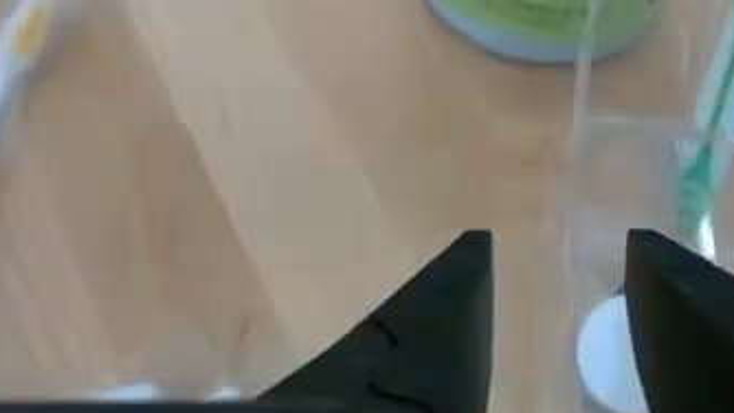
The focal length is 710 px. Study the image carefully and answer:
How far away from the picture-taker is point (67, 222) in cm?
25.5

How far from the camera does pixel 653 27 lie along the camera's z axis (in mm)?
269

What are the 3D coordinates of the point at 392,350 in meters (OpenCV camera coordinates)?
(0.003, 0.013, 0.069)

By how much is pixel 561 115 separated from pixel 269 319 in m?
0.125

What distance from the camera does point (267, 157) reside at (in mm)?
261

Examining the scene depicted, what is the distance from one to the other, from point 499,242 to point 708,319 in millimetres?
168

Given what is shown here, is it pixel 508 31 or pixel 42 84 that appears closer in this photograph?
pixel 508 31

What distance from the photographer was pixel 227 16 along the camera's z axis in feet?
0.951

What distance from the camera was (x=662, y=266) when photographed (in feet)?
0.281

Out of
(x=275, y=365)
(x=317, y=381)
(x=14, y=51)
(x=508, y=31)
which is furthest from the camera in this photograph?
(x=14, y=51)

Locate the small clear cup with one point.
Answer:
[706, 201]

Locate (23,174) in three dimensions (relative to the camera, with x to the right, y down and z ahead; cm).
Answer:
(-11.5, -1.2, 26.5)

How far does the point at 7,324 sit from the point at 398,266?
0.393 feet

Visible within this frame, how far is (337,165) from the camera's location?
25.7 cm

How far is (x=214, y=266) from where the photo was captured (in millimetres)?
244

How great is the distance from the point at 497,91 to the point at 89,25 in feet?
0.531

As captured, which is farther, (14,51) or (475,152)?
(14,51)

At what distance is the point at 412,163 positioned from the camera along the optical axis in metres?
0.254
